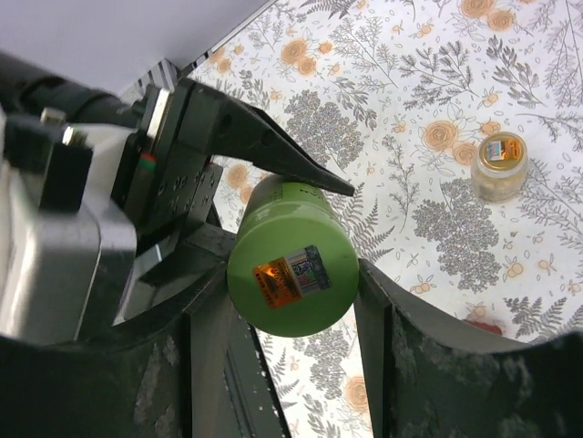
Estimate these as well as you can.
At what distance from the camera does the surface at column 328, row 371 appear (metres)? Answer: roughly 0.442m
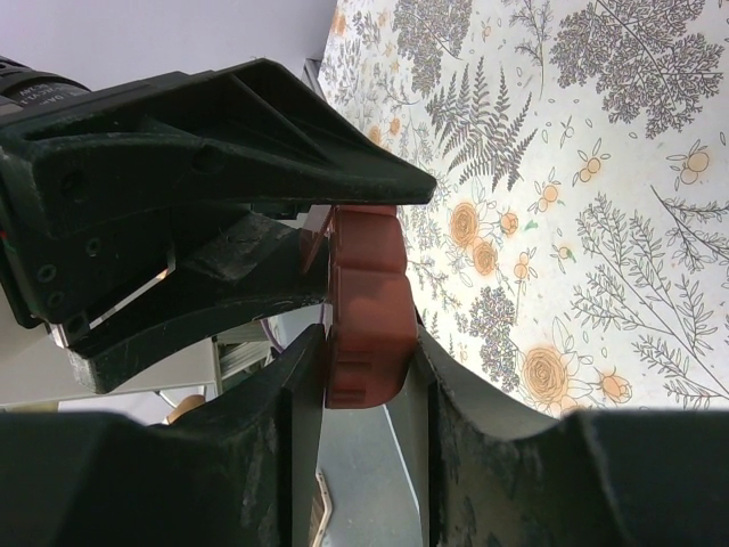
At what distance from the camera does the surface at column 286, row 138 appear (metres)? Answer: roughly 0.149m
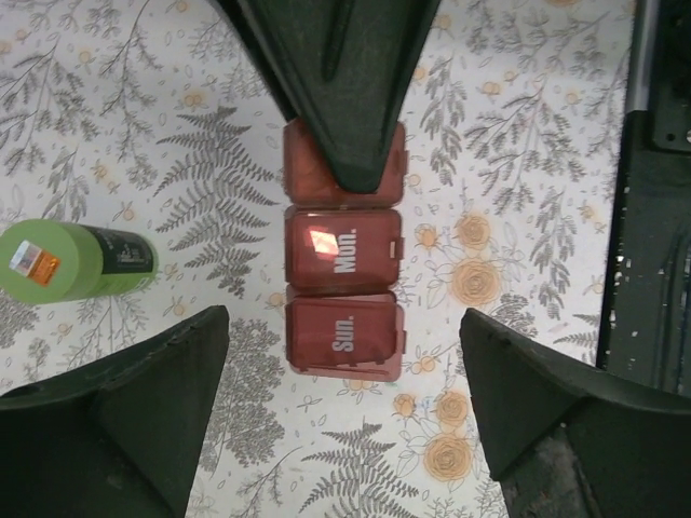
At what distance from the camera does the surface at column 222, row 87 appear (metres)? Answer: roughly 0.345m
